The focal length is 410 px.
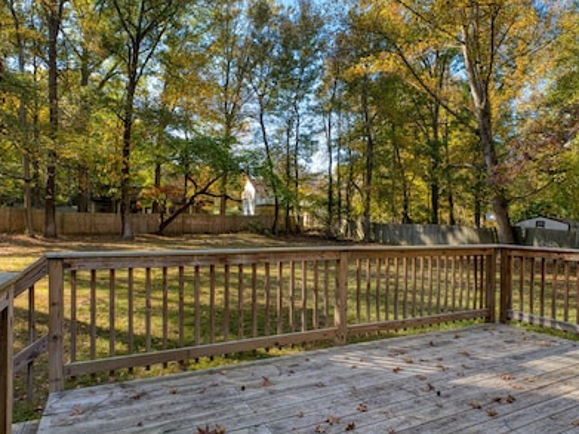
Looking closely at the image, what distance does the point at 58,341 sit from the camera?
297cm

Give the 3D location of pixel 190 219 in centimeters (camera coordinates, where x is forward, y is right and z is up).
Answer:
(2293, -550, -19)

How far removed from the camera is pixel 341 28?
61.0 feet

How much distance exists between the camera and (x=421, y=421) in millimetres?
2515

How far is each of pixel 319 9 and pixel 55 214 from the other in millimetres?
15158

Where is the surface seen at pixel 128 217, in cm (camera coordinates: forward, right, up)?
(1689, -660, -2)

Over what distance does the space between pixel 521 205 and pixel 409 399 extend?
70.9 feet

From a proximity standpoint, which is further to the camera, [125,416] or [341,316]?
[341,316]

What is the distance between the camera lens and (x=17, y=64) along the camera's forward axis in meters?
12.7

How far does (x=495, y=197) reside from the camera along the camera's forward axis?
11651 millimetres

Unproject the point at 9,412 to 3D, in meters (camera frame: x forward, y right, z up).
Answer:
(1.84, -1.27, -0.89)

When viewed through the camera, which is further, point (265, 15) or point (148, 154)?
point (265, 15)

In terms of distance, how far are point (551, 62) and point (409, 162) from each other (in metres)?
10.1

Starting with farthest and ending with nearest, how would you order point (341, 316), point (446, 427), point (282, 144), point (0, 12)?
point (282, 144)
point (0, 12)
point (341, 316)
point (446, 427)

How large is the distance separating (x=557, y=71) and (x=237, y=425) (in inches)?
463

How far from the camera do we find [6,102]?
18.8ft

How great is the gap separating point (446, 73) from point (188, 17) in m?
11.9

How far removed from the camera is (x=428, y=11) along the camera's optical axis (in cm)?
1105

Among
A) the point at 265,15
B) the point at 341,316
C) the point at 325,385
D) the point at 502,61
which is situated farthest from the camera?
the point at 265,15

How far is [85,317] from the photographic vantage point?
5.44 m

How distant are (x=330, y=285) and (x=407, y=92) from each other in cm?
1347

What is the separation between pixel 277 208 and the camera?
23.0m

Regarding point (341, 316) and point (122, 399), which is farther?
point (341, 316)
